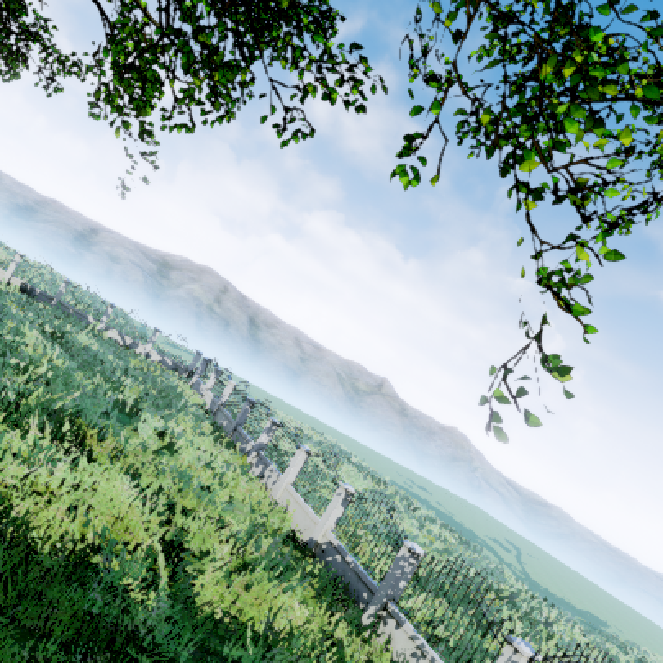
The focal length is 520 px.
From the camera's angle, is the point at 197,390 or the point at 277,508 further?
the point at 197,390

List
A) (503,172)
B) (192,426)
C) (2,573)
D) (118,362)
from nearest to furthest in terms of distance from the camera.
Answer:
1. (2,573)
2. (503,172)
3. (192,426)
4. (118,362)

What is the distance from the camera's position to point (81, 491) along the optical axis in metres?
9.73

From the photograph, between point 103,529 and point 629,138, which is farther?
point 103,529

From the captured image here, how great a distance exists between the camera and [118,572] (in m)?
7.73

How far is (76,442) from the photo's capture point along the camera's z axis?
1120 centimetres

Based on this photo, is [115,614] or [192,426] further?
[192,426]

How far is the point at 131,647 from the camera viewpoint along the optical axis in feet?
21.8

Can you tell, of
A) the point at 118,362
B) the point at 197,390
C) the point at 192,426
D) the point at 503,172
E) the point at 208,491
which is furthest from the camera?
the point at 197,390

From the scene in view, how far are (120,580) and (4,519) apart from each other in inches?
80.5

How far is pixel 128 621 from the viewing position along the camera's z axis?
6.69 meters

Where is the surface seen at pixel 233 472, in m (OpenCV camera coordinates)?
(-3.69, 5.23, 18.83)

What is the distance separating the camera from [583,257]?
7.06 meters

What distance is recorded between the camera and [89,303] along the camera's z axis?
4337 cm

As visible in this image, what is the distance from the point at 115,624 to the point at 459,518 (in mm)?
52599

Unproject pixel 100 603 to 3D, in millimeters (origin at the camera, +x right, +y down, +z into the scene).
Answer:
(-3202, 3770, 6783)

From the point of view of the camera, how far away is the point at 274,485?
18.2 meters

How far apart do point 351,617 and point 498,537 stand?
52.3 metres

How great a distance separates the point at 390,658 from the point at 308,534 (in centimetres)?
478

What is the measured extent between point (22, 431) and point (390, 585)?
8.93 metres

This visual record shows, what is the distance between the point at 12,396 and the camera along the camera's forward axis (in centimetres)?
1273

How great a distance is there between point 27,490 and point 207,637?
3.96m

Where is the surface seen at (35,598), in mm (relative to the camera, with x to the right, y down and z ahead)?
(-3643, 3288, 5930)
